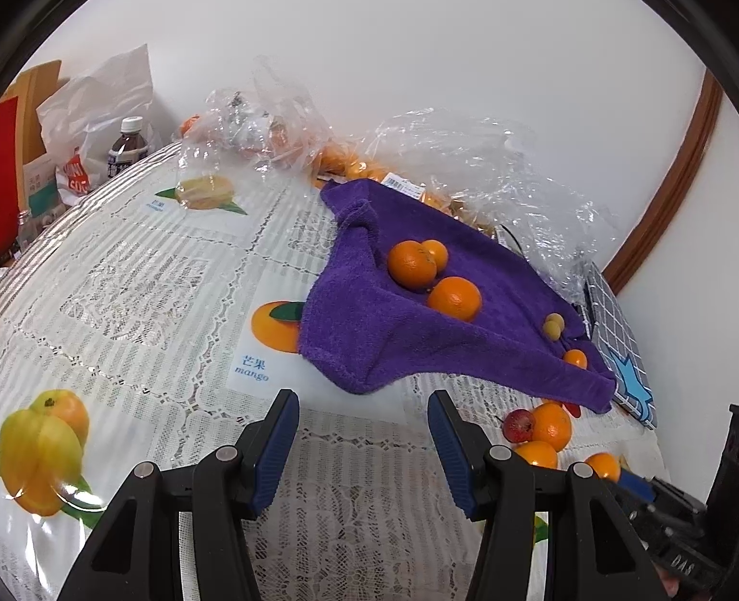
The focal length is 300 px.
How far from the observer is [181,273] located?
155 millimetres

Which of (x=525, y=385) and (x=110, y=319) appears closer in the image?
(x=110, y=319)

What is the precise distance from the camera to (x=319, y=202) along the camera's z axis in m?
0.30

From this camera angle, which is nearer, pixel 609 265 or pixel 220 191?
pixel 220 191

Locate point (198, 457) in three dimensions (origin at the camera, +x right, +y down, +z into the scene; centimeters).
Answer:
(-6.9, 6.2, 9.1)

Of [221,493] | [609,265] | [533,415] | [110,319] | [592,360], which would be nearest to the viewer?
[221,493]

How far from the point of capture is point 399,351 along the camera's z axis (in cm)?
17.0

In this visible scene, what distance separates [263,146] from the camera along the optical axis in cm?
26.5

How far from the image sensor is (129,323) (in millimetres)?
116

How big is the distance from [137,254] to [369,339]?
0.522 ft

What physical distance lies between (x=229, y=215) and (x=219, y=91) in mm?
212

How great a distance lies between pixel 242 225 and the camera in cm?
21.6

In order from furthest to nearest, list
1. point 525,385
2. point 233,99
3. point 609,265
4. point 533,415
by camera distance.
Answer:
point 609,265
point 233,99
point 525,385
point 533,415

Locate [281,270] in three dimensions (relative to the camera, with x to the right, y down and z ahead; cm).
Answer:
(-6.1, -2.2, 19.9)

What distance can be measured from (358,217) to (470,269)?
7.46 inches

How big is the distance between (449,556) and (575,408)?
23.5 cm

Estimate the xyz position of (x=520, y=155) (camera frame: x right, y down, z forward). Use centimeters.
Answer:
(28.4, -27.9, 45.6)

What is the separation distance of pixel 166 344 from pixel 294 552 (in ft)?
0.36

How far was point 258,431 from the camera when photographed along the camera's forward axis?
0.08 m

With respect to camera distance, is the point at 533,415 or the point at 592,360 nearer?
the point at 533,415

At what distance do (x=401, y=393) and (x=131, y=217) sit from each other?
0.771ft

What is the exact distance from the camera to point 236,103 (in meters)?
0.25

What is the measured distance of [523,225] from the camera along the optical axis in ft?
1.33
